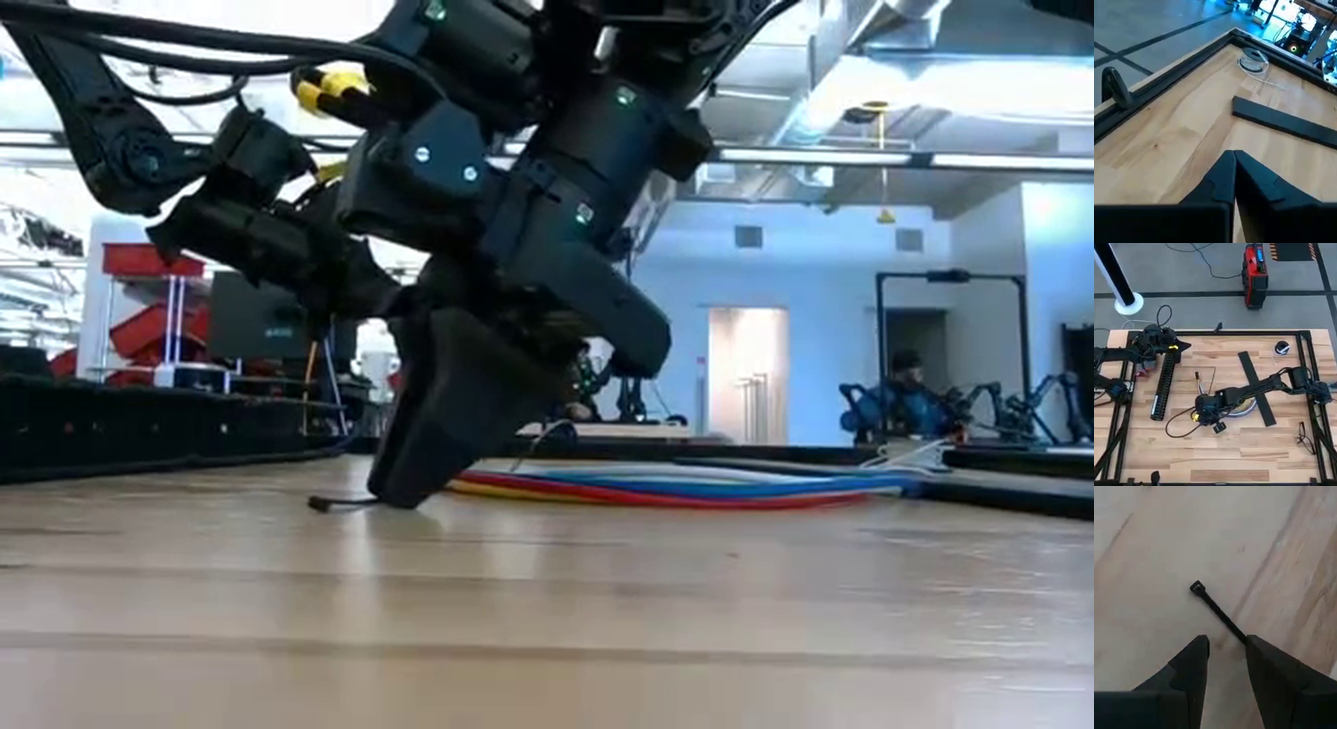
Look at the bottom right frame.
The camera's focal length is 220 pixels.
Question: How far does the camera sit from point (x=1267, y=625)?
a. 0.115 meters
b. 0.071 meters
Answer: a.

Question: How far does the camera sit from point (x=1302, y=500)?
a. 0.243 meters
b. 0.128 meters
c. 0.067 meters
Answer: b.

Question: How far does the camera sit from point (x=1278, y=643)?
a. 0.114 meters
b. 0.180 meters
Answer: a.

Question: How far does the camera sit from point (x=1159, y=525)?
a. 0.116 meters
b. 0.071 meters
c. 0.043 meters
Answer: a.

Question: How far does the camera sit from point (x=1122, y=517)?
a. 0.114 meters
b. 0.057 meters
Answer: a.

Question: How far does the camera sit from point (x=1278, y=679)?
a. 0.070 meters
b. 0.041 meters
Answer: a.

